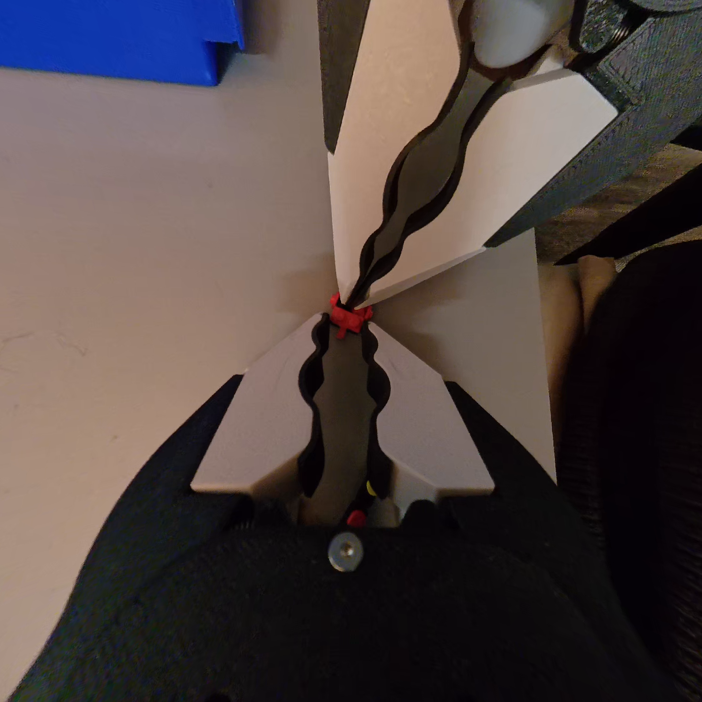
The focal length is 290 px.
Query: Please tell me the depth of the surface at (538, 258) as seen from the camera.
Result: around 959 mm
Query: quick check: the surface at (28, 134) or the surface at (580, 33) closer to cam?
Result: the surface at (580, 33)
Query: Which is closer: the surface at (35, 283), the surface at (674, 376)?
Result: the surface at (35, 283)
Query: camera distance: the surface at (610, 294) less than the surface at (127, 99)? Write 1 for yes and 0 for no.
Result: 0
